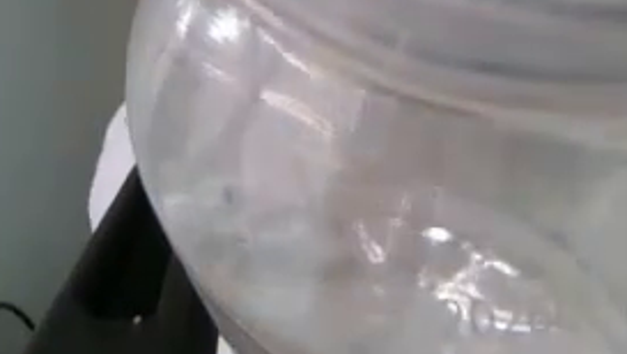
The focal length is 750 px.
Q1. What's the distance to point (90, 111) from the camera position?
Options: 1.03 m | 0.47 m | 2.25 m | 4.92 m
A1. 1.03 m

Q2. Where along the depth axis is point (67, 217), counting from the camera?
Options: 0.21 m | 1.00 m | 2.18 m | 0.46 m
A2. 1.00 m

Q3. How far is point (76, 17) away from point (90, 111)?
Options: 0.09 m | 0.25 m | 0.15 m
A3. 0.15 m

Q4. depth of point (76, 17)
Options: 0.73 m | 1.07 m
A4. 1.07 m

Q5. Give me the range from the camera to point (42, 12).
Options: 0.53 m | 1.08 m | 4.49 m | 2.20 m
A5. 1.08 m

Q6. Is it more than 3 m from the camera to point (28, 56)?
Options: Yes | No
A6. No

